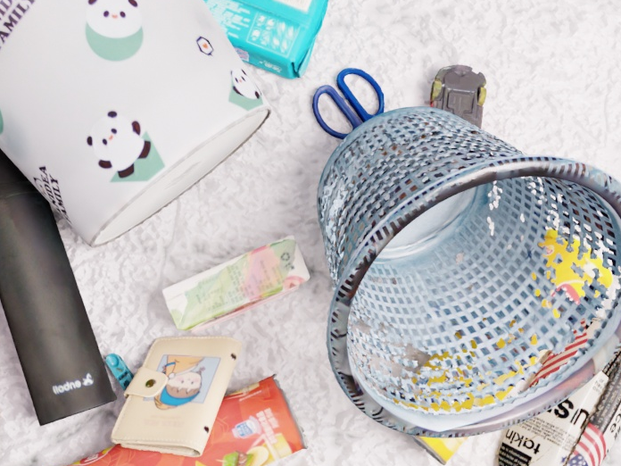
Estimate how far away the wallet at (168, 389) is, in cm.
68.4
